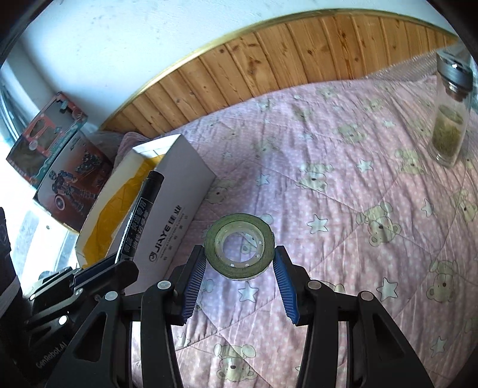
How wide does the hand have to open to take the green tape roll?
4.8 centimeters
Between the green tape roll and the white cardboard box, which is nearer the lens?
the green tape roll
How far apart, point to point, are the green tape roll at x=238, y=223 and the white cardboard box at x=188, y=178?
21.3 centimeters
